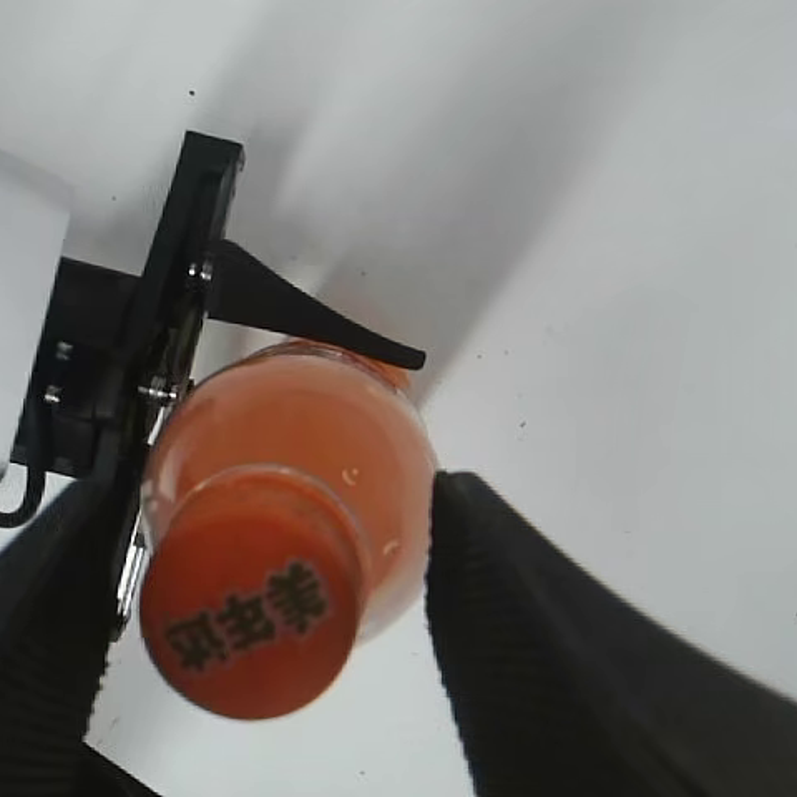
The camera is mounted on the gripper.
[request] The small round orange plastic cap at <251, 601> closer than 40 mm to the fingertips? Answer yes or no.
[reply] Yes.
